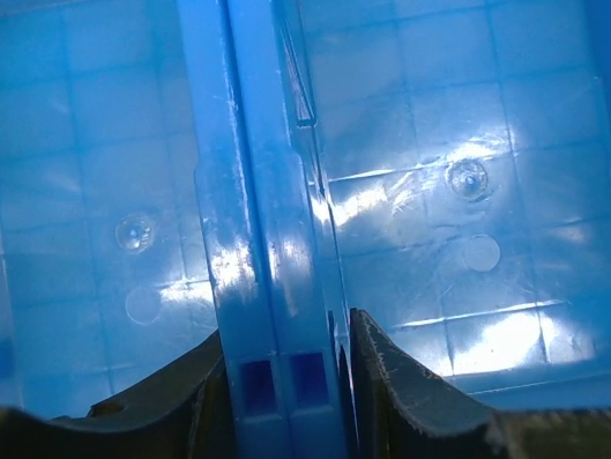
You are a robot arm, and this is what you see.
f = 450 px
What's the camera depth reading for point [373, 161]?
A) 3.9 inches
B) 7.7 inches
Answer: B
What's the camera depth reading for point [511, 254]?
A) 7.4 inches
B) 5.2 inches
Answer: A
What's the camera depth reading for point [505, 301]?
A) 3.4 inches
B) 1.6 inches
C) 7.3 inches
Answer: C
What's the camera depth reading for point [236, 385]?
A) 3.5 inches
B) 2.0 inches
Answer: A
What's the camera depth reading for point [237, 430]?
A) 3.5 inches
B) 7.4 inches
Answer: A
